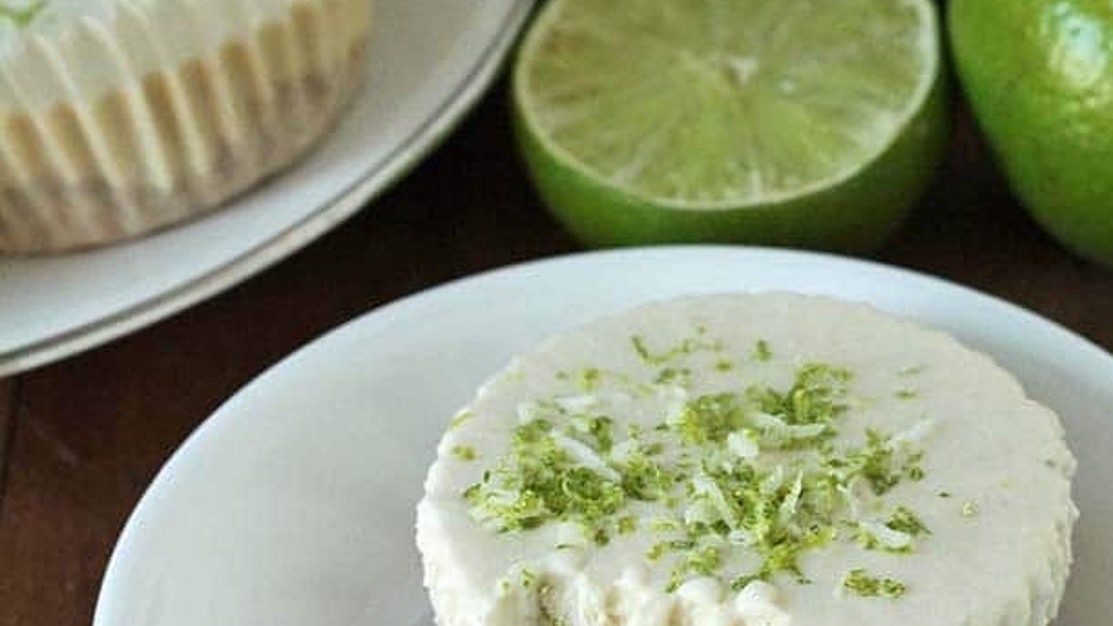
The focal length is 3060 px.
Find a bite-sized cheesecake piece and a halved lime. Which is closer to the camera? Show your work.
Bite-sized cheesecake piece: pixel (747, 557), depth: about 31.2 cm
Halved lime: pixel (732, 90), depth: about 39.9 cm
Depths: 31.2 < 39.9
Closer: bite-sized cheesecake piece
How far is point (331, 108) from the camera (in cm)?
39.9
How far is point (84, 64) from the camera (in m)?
0.37
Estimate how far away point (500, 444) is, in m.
0.33
